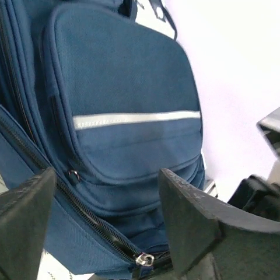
What's the spacing between the jaw tips and the zipper slider near (144, 259)? I need it in centimeters.
8.7 cm.
